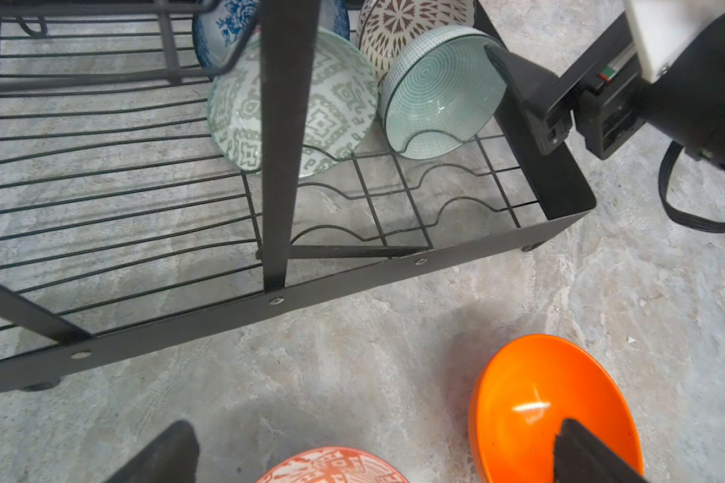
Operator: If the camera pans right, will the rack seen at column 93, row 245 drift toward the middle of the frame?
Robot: no
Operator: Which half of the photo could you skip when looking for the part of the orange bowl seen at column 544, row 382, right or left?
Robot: left
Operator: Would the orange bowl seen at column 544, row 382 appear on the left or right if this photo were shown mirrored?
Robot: left
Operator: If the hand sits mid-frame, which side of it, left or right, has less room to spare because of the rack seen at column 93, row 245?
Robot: left
